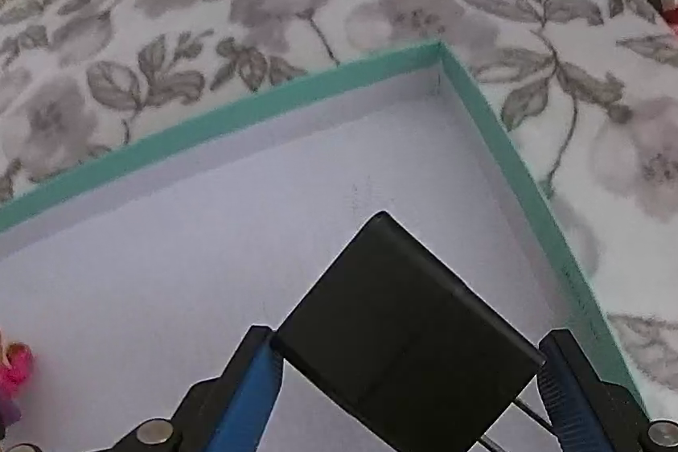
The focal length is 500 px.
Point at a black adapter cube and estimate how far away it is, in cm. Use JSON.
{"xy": [388, 332], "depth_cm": 10.3}
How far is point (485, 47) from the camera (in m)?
0.230
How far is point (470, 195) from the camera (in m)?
0.191
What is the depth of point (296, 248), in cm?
18.4
